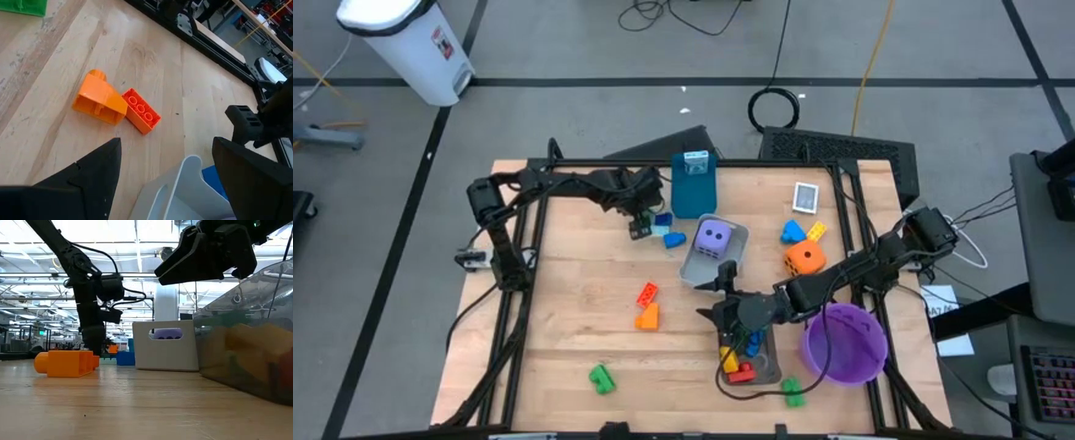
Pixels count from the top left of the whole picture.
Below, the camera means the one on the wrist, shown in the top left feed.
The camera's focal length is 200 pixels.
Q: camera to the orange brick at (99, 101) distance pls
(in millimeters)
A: 236 millimeters
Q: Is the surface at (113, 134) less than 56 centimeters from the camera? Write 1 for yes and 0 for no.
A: 1
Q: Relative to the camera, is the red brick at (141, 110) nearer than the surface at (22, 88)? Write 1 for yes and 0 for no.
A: 0
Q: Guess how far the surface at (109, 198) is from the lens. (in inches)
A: 3.3 inches
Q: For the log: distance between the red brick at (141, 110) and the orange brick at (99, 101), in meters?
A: 0.070 meters
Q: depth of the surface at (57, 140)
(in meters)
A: 0.217 meters
